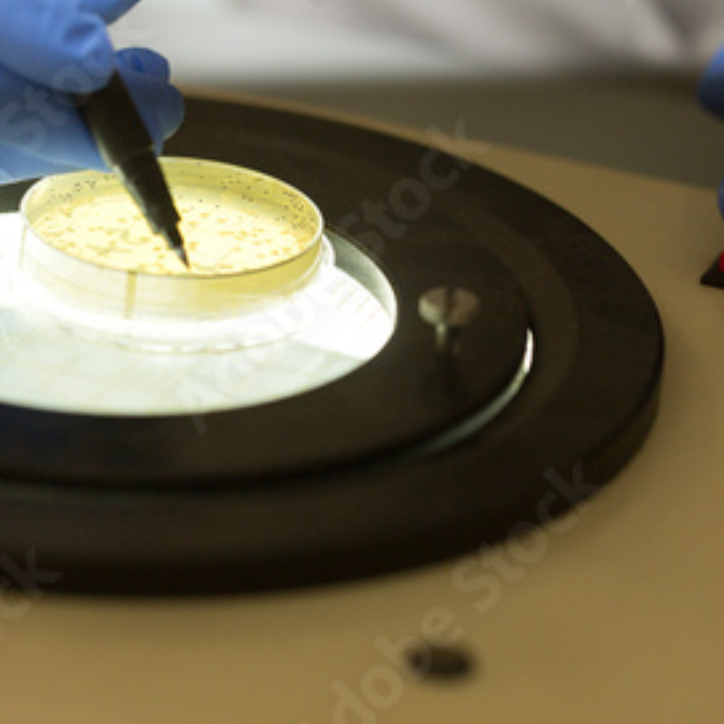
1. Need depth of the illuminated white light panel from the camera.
about 21.1 inches
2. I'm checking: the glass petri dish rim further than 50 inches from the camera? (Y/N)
N
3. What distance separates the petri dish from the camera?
about 21.3 inches
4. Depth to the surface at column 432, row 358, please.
about 20.6 inches
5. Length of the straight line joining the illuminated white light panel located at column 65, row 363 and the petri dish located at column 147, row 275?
about 1.3 inches
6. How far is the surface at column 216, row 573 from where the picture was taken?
about 18.1 inches
